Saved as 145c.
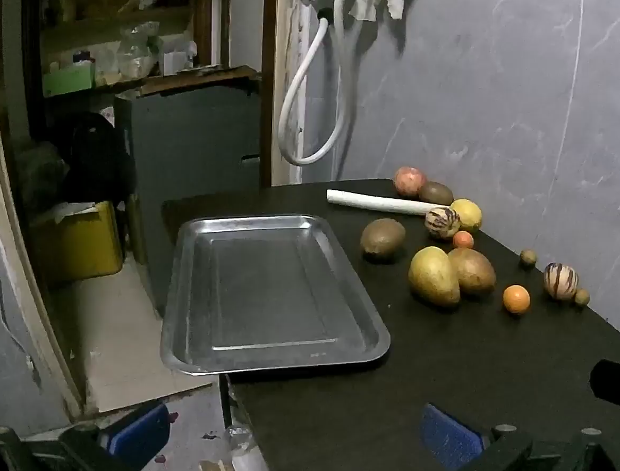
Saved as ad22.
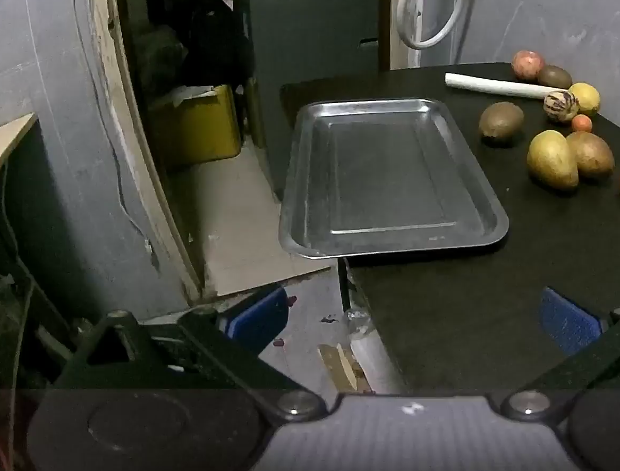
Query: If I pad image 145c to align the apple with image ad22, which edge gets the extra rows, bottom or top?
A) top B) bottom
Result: B
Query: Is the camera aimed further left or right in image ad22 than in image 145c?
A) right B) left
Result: B
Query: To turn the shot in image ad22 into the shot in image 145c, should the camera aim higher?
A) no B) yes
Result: B
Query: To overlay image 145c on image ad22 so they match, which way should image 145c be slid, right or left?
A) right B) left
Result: A
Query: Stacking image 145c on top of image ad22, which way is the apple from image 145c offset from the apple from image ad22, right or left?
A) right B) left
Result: B
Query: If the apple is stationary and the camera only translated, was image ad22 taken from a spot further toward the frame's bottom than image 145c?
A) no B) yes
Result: B
